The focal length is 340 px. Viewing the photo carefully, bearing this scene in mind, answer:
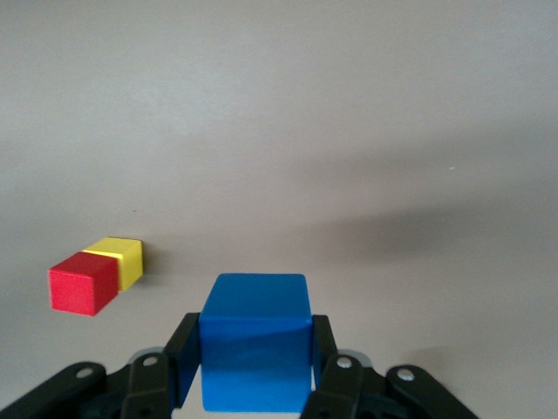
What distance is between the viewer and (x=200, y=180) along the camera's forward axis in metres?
0.411

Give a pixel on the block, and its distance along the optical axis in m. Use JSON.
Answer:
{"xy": [256, 336], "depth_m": 0.144}

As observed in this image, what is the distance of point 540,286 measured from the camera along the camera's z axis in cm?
40.3

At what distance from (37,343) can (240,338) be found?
51.8 centimetres

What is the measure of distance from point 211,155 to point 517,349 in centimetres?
45.6

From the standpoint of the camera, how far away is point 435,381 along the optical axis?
0.105 m

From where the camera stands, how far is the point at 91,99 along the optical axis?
0.399m

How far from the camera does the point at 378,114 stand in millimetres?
371

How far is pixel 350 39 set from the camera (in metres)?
0.355

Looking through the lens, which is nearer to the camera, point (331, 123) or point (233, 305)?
point (233, 305)

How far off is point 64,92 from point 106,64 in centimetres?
6.5

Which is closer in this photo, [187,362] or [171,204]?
[187,362]

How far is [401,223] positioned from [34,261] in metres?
0.494

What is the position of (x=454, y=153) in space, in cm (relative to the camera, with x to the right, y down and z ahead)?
(19.3, -6.4, 37.4)

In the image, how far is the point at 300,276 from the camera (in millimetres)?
185

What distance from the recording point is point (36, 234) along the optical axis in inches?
17.85

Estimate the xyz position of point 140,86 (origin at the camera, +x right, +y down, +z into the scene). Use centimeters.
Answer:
(-16.3, -14.4, 38.9)

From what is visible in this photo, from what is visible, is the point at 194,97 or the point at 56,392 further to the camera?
the point at 194,97
